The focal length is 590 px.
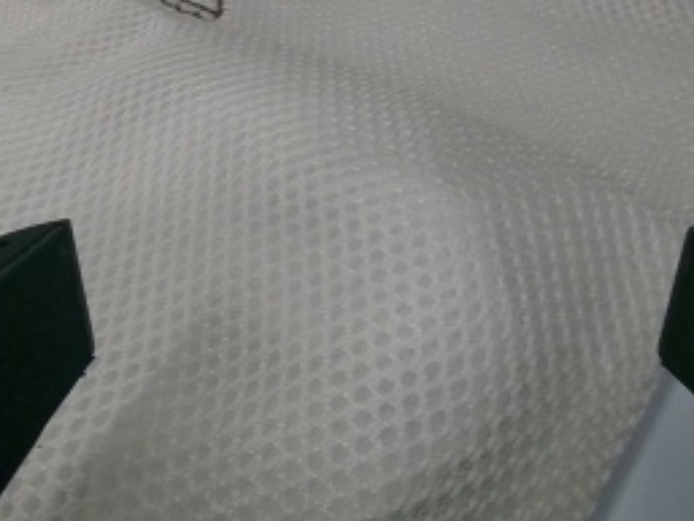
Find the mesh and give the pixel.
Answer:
(371,338)

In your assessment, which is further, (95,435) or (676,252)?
(676,252)

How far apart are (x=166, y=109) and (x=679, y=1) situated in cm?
17.1

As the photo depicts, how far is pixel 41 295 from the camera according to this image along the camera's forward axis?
0.079m

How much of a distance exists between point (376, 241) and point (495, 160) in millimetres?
37

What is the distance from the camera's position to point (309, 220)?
0.437 ft

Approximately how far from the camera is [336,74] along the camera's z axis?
16.4 cm

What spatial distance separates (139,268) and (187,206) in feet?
0.062

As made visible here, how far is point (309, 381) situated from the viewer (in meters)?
0.118

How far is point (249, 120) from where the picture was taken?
0.151 meters

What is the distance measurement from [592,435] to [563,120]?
9.6cm

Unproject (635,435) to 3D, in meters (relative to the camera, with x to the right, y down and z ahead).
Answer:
(0.064, 0.039, 0.132)

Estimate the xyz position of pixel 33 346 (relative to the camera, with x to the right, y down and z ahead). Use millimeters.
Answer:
(-42, 12, 78)

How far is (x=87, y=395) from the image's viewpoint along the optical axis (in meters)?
0.112

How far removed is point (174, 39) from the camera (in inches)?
6.91

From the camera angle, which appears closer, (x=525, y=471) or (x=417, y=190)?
(x=525, y=471)

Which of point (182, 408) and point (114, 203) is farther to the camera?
point (114, 203)

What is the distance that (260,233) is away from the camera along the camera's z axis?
0.443 feet
